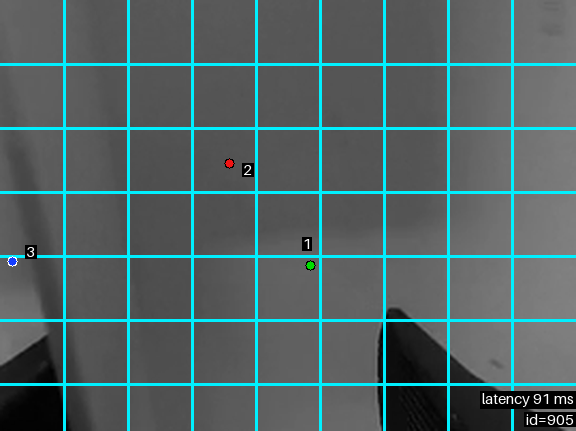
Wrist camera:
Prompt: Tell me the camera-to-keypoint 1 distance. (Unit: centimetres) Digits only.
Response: 16.6

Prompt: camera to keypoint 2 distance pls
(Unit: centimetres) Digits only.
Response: 15.2

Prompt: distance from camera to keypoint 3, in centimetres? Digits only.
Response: 15.0

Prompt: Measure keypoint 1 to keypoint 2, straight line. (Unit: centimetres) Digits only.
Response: 2.8

